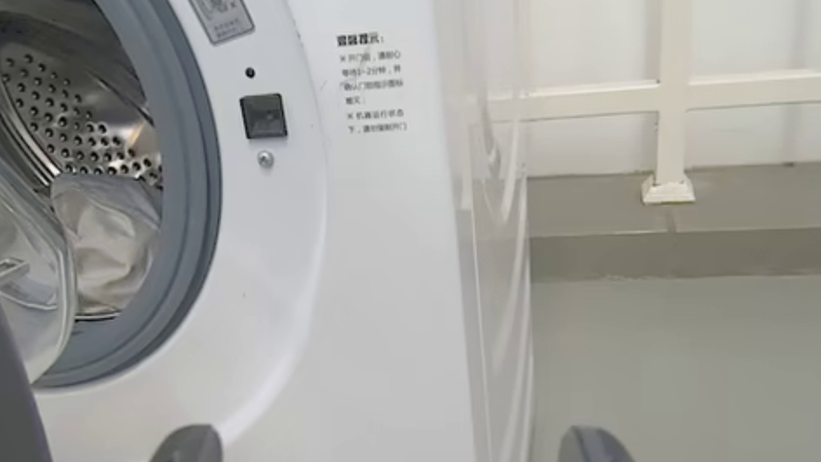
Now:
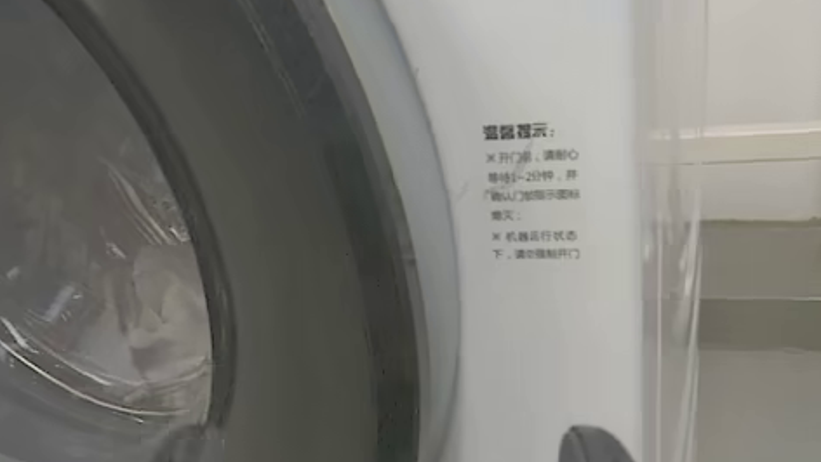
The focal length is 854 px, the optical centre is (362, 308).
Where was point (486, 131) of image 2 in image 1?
[338, 39]
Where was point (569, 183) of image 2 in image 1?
[396, 74]
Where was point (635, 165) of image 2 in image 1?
[439, 60]
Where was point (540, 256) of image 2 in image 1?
[380, 129]
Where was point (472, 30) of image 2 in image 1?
out of view
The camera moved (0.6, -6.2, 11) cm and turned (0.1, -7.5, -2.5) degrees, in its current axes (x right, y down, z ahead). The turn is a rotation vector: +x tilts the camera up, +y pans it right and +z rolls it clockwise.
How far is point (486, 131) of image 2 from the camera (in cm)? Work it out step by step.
Match in image 1: (338, 39)
Lens distortion: small
Corrected for the turn = (338, 39) rotated by (-0.1, 7.5, 2.5) degrees = (462, 41)
Parallax in y = 41 - 131 = -90 px
Pixels from centre = 41 - 308 = -267 px
Depth = (focal length · move down - pixels from centre · move ahead) / parallax = (854 · (-6.2) - (-267) · 11) / (-90) = (-5294.8 - (-2937)) / (-90) = -2357.8 / (-90) = 26.2 cm
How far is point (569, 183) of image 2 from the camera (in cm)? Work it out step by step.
Match in image 1: (396, 74)
Lens distortion: small
Corrected for the turn = (396, 74) rotated by (-0.1, 7.5, 2.5) degrees = (519, 76)
Parallax in y = 76 - 183 = -107 px
Pixels from centre = 76 - 308 = -232 px
Depth = (focal length · move down - pixels from centre · move ahead) / parallax = (854 · (-6.2) - (-232) · 11) / (-107) = (-5294.8 - (-2552)) / (-107) = -2742.8 / (-107) = 25.6 cm
